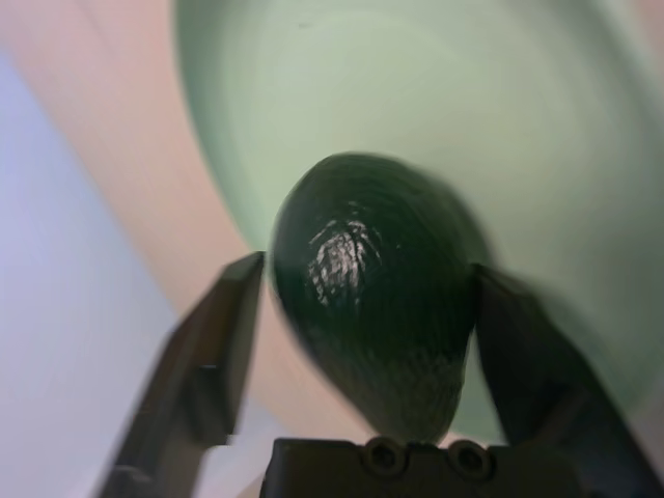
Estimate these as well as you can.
<question>Quick check: how far is the dark green avocado near 363,302 from the point at 527,174? Use mm.</question>
<answer>distance from the dark green avocado near 363,302 to the point at 527,174 is roughly 53 millimeters</answer>
<question>Compute the depth of the dark green avocado near 363,302 in camera coordinates. Use mm.</question>
<answer>The dark green avocado near 363,302 lies at roughly 105 millimeters from the camera.</answer>
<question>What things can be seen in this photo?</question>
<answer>A dark green avocado, a pale green round dish, a pinkish surface, and the black fingers of a gripper.</answer>
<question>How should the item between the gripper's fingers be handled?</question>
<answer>Grip it gently around its sides so it doesn't get bruised or slip.</answer>
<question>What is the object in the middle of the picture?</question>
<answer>A dark green avocado</answer>
<question>So how far away from us is the point at 259,90 in this picture? Use mm.</question>
<answer>Relative to the camera, the point at 259,90 sits at a depth of 169 millimeters.</answer>
